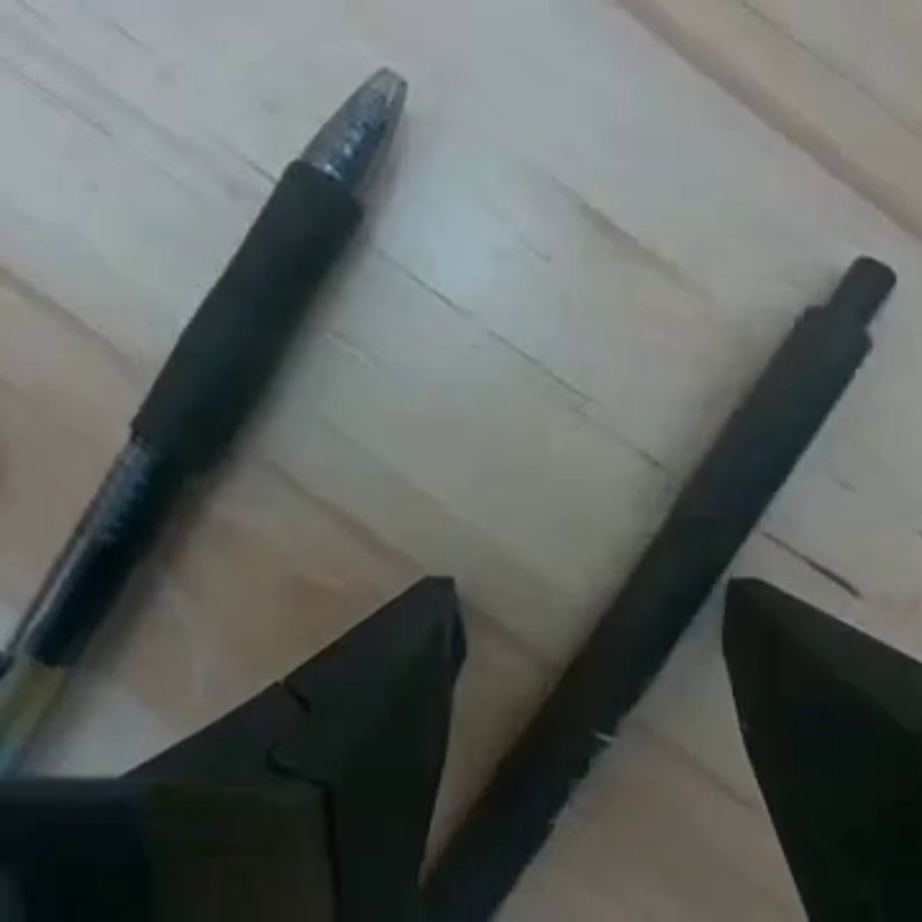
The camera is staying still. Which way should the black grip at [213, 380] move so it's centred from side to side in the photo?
Right.
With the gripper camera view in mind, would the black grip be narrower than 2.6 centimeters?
Yes.
